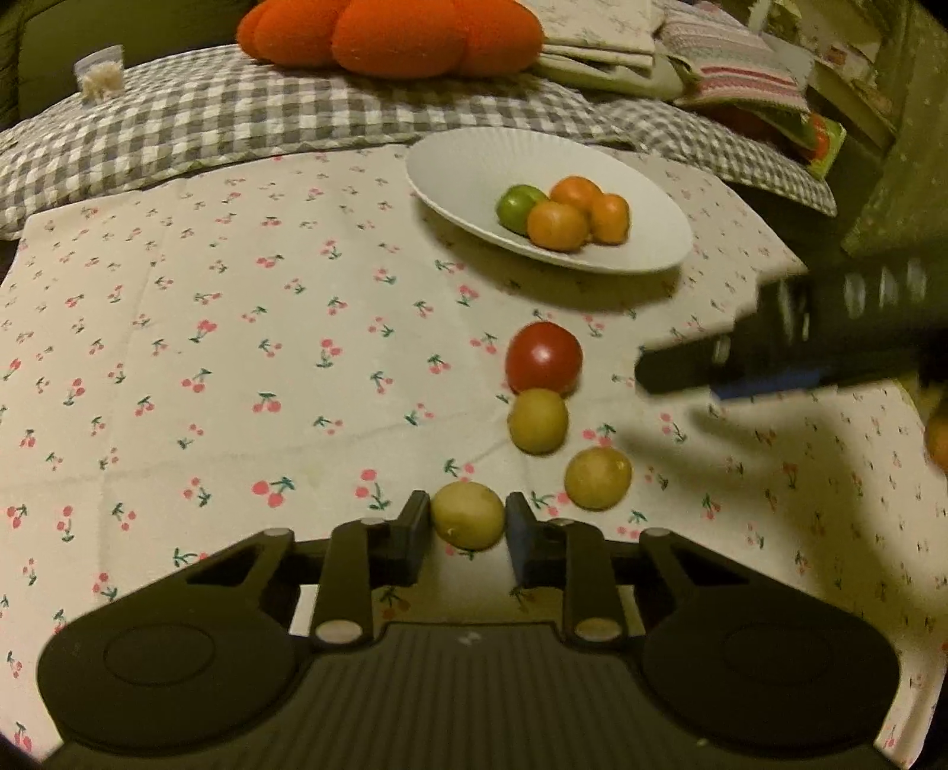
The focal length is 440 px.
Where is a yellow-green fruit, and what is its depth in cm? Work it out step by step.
Position in the image: (538, 420)
Edge pixels: (537, 388), (537, 454)
Size in pixels = 454 − 388 = 66 px
Physical size ≈ 2.8 cm
Depth = focal length × physical size ÷ size in pixels = 440 × 2.8 ÷ 66 = 18.7 cm
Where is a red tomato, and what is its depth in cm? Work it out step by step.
Position in the image: (544, 356)
Edge pixels: (506, 356), (582, 359)
Size in pixels = √((582 − 506)² + (359 − 356)²) = 76 px
Physical size ≈ 3.6 cm
Depth = focal length × physical size ÷ size in pixels = 440 × 3.6 ÷ 76 = 20.8 cm
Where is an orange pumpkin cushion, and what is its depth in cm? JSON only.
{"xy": [380, 38], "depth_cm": 29.3}
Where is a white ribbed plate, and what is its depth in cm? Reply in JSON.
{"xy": [459, 169], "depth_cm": 30.6}
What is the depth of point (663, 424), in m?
0.214
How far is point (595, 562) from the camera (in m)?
0.083
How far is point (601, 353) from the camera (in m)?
0.239
